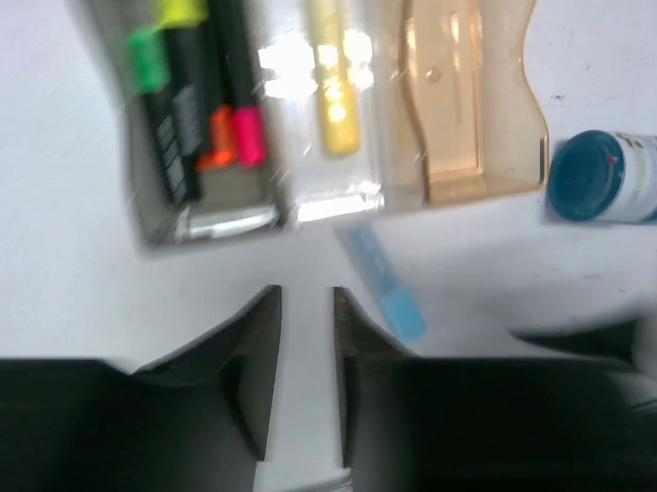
left shift needed to align gripper with the yellow highlighter seen at (339, 112)?
No.

How far past the fingertips, in the pointing direction, is the yellow highlighter seen at (339, 112) (centimeters)? Digits only.
16.6

